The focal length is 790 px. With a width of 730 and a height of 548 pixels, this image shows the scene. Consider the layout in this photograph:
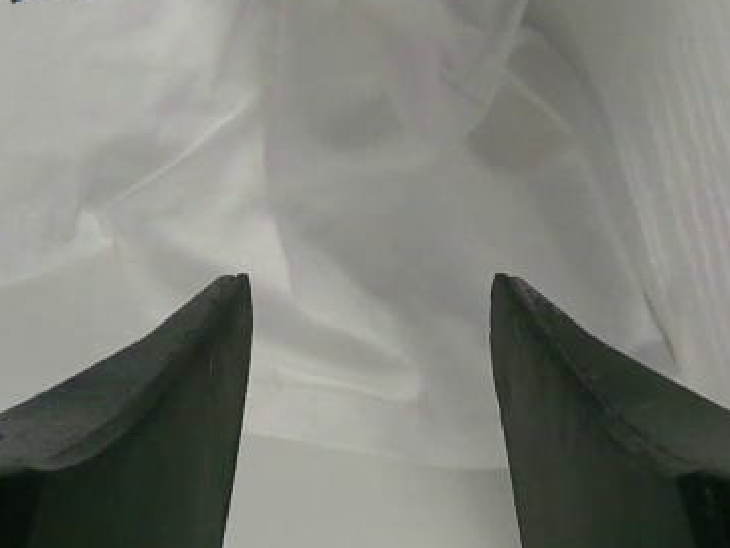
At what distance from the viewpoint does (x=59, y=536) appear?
2.53 inches

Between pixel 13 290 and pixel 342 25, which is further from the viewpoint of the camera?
pixel 13 290

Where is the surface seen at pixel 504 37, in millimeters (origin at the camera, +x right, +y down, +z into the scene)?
(42, -71, 231)

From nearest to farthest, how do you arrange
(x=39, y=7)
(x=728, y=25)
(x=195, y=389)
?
(x=195, y=389) → (x=728, y=25) → (x=39, y=7)

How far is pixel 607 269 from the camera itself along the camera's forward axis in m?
0.247

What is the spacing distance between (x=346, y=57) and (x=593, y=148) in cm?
8.4

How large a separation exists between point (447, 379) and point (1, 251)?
211 millimetres

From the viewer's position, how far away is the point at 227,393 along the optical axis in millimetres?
127

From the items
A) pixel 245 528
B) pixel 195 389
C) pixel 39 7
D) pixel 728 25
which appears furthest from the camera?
pixel 245 528

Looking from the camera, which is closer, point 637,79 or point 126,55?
point 637,79

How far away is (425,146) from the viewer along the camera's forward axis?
10.03 inches

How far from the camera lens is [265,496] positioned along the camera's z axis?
34.9 cm

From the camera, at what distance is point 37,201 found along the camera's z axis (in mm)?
336

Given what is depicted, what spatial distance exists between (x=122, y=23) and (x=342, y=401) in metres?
0.164

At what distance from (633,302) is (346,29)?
0.412ft

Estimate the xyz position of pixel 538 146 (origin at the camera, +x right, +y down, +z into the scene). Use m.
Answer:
(0.053, -0.039, 0.240)

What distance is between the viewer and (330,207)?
0.914 feet

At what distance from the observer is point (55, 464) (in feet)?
0.223

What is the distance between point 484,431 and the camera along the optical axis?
0.950 ft

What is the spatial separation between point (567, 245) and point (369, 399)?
0.101m

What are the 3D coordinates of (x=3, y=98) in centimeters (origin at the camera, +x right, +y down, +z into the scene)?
(-15.0, -7.3, 32.2)

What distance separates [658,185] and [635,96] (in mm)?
27
